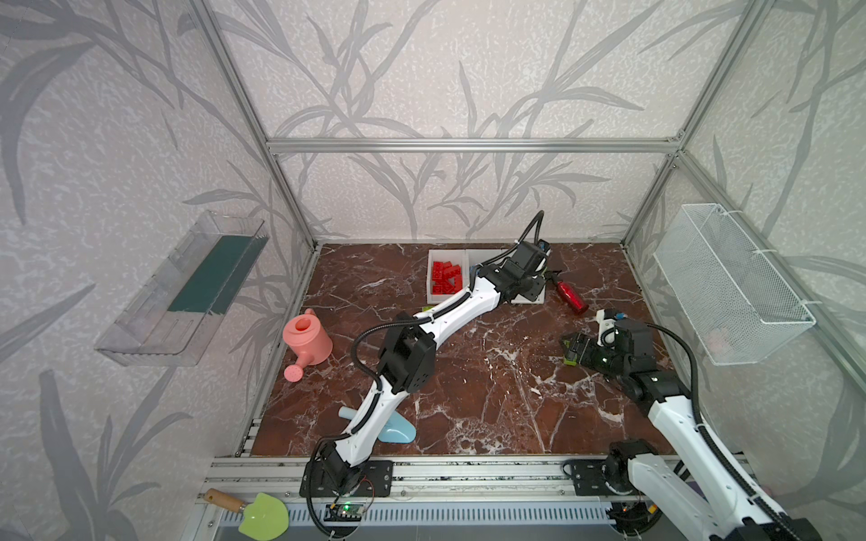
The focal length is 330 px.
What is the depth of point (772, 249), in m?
0.70
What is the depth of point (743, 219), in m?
0.77
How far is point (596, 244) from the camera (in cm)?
123.5
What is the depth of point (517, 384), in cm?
89.5
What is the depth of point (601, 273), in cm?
114.1
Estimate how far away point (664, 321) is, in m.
1.07
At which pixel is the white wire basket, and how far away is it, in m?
(751, 311), 0.619 m
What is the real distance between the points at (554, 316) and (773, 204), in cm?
57.1
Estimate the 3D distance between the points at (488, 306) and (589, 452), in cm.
45.8
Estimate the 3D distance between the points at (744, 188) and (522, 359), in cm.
68.1
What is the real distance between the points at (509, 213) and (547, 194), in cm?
14.5
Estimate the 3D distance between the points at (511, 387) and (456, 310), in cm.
39.5
